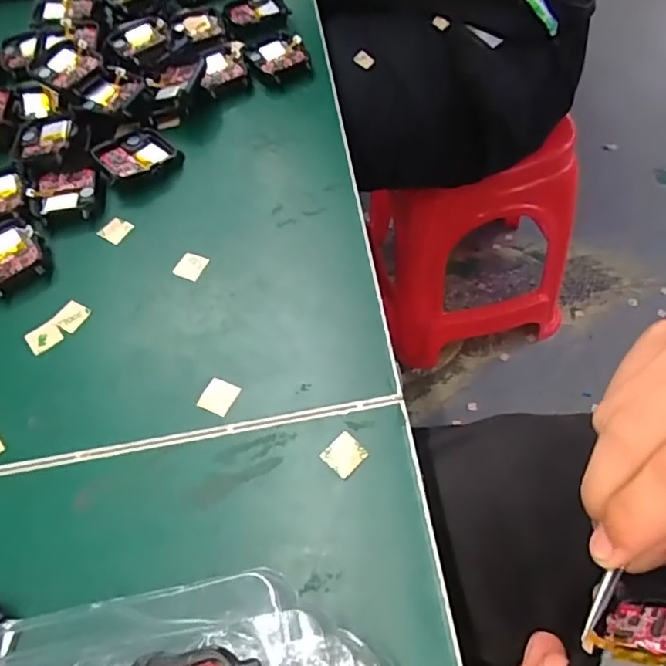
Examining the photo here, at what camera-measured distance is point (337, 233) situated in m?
0.30

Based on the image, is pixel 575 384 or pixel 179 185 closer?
pixel 179 185

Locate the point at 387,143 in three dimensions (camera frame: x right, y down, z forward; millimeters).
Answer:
(59, -204, 587)

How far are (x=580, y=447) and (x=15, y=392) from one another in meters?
0.31

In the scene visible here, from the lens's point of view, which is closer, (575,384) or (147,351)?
(147,351)

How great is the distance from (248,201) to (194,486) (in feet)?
0.55

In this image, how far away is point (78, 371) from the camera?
0.897ft

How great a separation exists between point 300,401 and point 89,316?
4.91 inches

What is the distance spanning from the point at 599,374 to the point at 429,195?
20.49 inches

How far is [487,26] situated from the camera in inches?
21.59

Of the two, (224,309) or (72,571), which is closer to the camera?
(72,571)

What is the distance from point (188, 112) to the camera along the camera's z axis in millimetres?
357

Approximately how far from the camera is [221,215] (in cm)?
32.4

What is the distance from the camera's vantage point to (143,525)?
22.8cm

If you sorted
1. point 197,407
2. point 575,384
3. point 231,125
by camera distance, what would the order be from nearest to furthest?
point 197,407 → point 231,125 → point 575,384

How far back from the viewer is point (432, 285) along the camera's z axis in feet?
3.03

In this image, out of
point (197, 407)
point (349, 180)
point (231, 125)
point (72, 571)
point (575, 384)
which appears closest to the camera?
point (72, 571)

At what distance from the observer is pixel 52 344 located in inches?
11.12

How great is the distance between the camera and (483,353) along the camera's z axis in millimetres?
1081

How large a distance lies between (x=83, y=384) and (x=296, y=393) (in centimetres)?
10.4

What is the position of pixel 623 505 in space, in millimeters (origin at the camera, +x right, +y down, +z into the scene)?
(90, 53, 165)

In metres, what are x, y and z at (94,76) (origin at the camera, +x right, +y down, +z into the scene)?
(-0.150, -0.162, 0.355)

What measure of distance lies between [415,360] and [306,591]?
867mm
